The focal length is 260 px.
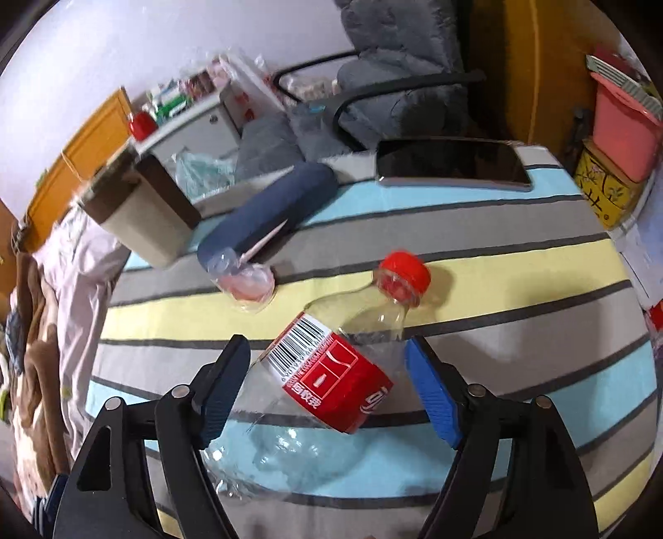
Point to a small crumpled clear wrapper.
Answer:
(249, 278)

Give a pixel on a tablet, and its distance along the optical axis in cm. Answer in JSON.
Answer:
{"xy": [452, 164], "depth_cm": 19.6}

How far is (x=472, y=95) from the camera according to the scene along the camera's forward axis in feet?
0.99

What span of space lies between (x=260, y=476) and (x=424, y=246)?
181 millimetres

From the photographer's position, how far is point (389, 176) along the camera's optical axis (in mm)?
206

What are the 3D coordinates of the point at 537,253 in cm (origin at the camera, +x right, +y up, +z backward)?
(14.9, 1.5, -13.3)

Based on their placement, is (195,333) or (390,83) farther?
(390,83)

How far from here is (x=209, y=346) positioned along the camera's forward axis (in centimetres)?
17.0

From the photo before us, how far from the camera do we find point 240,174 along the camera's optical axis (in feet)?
1.35

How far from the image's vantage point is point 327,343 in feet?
0.32

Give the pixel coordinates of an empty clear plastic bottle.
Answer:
(332, 373)

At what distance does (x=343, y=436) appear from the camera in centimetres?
11.5

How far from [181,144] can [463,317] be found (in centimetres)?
72.8

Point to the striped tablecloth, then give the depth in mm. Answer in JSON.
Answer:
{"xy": [518, 290], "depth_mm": 126}

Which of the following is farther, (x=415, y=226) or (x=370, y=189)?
(x=370, y=189)

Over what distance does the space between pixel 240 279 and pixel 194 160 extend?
1.888ft

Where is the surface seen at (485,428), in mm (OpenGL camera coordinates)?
(45, -44, -52)

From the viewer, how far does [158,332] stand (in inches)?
7.57

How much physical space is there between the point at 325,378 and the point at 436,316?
0.08m

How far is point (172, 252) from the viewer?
0.25m

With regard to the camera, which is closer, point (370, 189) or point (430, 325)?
point (430, 325)
